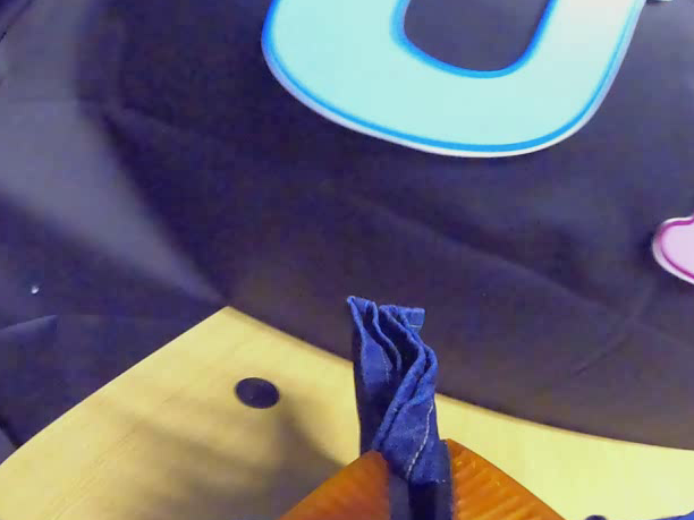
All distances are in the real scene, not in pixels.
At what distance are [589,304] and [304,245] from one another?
0.302 m

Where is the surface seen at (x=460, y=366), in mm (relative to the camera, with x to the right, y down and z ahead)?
(137, 151, 414)

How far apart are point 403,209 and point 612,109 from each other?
0.682 feet

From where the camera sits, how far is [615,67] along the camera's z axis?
192 millimetres

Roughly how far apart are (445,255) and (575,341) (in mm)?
187

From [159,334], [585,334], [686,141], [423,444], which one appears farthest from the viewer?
[159,334]

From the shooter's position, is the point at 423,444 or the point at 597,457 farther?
the point at 597,457

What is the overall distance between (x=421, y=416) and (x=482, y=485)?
5.1 cm

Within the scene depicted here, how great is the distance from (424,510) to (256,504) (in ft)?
0.887

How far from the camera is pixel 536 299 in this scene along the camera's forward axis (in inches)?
12.46

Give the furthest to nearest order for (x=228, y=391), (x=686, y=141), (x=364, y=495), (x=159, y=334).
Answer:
(x=159, y=334), (x=228, y=391), (x=686, y=141), (x=364, y=495)

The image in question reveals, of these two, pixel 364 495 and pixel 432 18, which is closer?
pixel 364 495

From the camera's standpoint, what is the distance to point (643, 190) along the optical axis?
22.5 cm

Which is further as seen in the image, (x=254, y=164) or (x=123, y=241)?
(x=123, y=241)

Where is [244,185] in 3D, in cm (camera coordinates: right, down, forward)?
(-10.9, -8.7, 36.2)

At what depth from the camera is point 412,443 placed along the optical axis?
12.2 centimetres

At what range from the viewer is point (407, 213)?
0.315 metres

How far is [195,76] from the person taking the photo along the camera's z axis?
1.001ft

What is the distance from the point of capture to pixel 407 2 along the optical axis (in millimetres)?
225

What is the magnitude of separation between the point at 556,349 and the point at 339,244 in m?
0.272

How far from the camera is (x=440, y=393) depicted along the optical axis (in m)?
0.470

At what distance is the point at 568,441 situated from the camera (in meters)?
0.412

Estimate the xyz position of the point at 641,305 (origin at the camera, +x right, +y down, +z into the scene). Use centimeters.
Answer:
(28.9, 5.0, 27.1)
